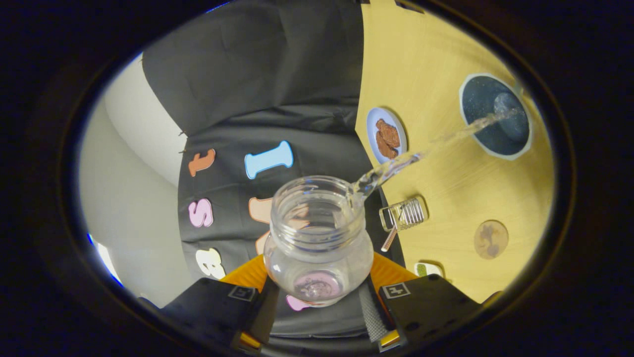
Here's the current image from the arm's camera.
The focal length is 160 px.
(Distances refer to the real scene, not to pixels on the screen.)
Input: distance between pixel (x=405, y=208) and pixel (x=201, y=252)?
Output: 45.9 inches
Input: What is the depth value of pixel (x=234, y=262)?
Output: 28.3 inches
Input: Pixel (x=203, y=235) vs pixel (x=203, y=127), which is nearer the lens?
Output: Pixel (x=203, y=235)
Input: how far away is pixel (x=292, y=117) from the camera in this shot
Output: 36.7 inches
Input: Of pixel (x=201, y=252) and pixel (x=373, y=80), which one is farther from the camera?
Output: Pixel (x=201, y=252)
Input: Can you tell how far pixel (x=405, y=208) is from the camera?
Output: 13.9 inches
